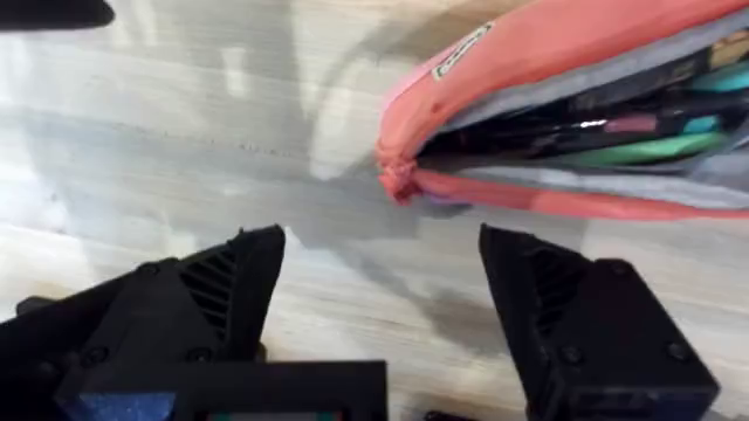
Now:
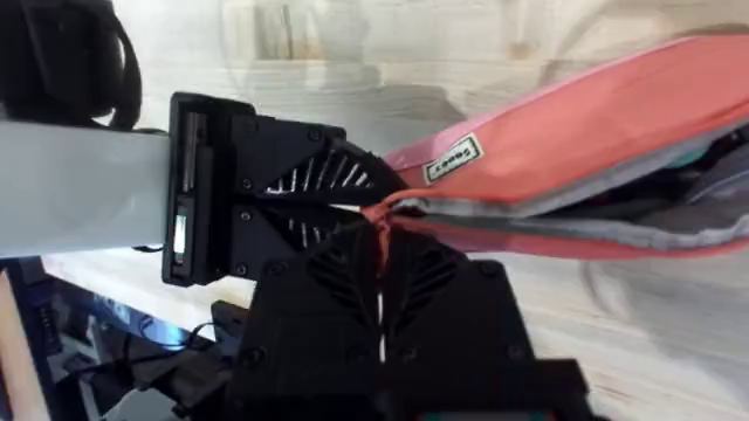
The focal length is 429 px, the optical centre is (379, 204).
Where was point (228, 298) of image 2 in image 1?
[53, 292]
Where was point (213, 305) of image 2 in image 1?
[22, 302]
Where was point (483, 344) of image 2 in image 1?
on the gripper
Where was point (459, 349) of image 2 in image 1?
on the gripper
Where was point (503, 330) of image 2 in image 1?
on the gripper
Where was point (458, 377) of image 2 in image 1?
on the gripper
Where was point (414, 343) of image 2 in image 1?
on the gripper
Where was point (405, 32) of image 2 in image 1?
out of view
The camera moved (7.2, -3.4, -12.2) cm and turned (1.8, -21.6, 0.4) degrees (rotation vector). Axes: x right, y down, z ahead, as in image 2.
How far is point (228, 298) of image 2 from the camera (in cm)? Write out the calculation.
Match in image 1: (53, 292)
Lens distortion: small
With the camera's turn undone = (53, 292) rotated by (-1.8, 21.6, -0.4) degrees = (258, 291)
Disparity in x = 258 − 228 = 30 px
Pixels from centre = 258 − 379 = -121 px
Depth = (focal length × move right − pixels from centre × move ahead) / disparity = (429 × 7.2 − (-121) × (-12.2)) / 30 = (3088.8 − 1476.2) / 30 = 1612.6 / 30 = 53.8 cm
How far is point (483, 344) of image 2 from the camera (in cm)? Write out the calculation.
Match in image 1: it moves with the camera, so can't triangulate
Depth ≈ 10.9 cm
